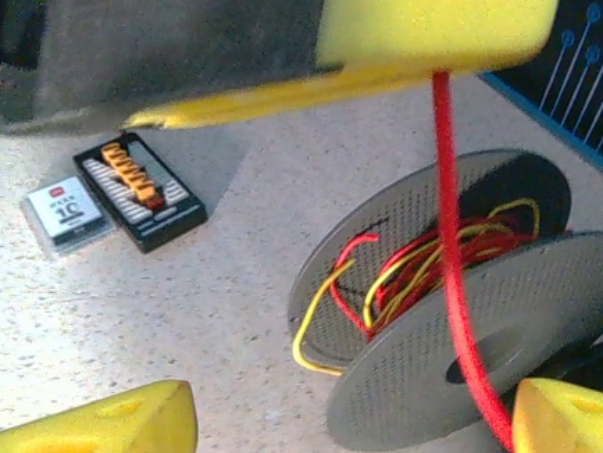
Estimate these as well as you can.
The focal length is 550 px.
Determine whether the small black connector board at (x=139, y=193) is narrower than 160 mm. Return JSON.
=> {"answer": true}
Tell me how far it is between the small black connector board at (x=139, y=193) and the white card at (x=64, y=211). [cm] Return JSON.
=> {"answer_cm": 6.9}
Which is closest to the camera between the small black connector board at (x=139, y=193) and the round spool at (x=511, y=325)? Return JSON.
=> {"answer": "round spool"}
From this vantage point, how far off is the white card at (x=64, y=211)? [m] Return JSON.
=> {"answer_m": 0.491}
